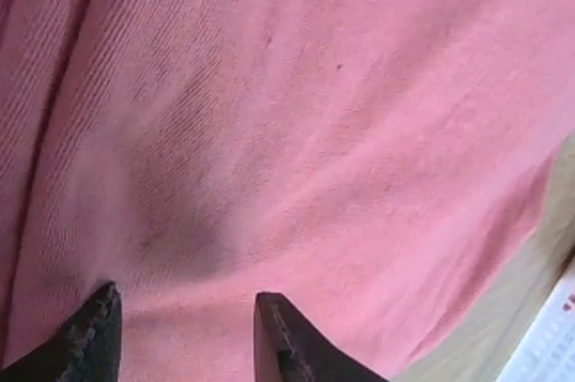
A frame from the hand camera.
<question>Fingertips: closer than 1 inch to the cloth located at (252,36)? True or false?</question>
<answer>False</answer>
